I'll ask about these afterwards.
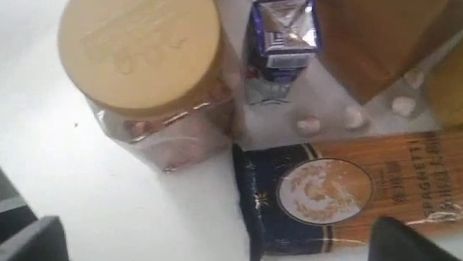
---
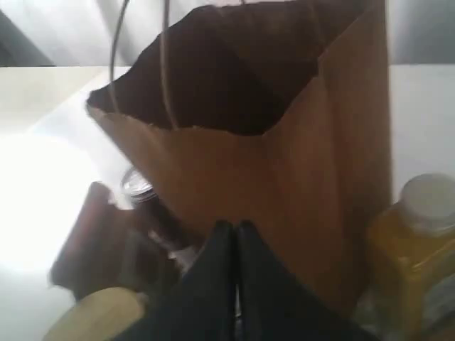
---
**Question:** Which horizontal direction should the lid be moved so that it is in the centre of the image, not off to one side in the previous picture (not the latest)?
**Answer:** right

